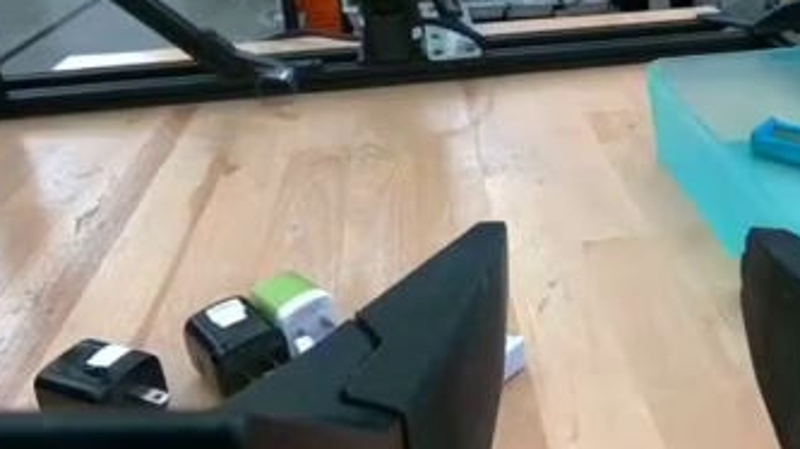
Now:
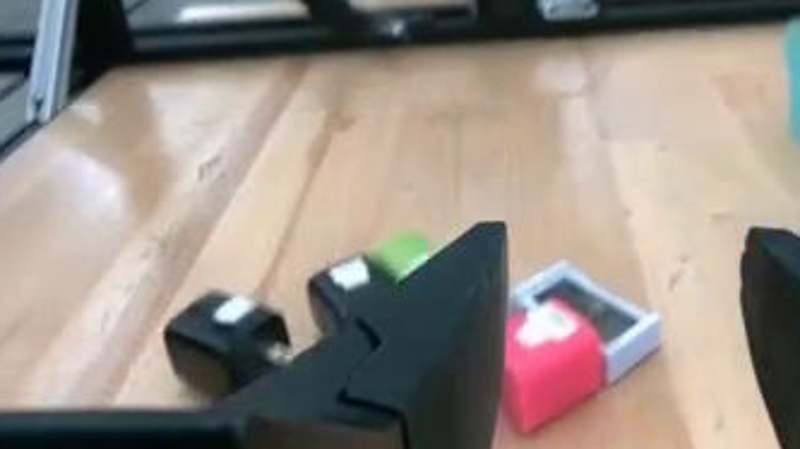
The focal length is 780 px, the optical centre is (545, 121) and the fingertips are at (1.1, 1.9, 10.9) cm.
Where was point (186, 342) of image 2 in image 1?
[58, 390]
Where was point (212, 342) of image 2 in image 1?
[85, 387]
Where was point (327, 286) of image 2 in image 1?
[205, 328]
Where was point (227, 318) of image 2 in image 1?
[101, 363]
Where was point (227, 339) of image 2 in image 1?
[100, 384]
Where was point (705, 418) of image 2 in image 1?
[562, 431]
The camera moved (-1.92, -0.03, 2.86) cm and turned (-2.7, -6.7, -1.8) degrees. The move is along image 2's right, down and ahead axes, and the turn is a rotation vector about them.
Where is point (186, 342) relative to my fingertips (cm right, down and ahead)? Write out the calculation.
Match in image 1: (58, 390)
Lens distortion: small, but the point shifts too little to triangulate reliably
Estimated depth ≈ 31.2 cm
Right of the camera ≈ -14.5 cm
Down from the camera ≈ 8.9 cm
Offset = (right, down, depth) - fingertips = (-14.5, 8.9, 31.2) - (1.1, 1.9, 10.9) = (-15.6, 7.0, 20.3) cm
If I closed now, would that point be between the fingertips? no
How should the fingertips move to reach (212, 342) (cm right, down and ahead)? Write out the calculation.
Match in image 1: (85, 387)
Lens distortion: small, but the point shifts too little to triangulate reliably
Estimated depth ≈ 30.8 cm
Right of the camera ≈ -13.3 cm
Down from the camera ≈ 8.8 cm
Offset = (right, down, depth) - fingertips = (-13.3, 8.8, 30.8) - (1.1, 1.9, 10.9) = (-14.4, 6.9, 19.9) cm
If I closed now, would that point be between the fingertips? no
